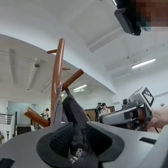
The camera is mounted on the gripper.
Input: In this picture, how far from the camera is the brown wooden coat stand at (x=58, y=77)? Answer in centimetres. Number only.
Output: 19.1
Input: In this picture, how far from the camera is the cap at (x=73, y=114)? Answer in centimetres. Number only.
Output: 15.8
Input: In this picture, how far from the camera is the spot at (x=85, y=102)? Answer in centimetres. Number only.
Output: 518.2
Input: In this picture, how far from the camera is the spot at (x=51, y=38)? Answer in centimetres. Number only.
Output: 99.7
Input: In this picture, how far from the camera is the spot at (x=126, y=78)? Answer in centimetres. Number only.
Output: 359.8
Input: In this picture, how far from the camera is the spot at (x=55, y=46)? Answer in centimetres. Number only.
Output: 99.9
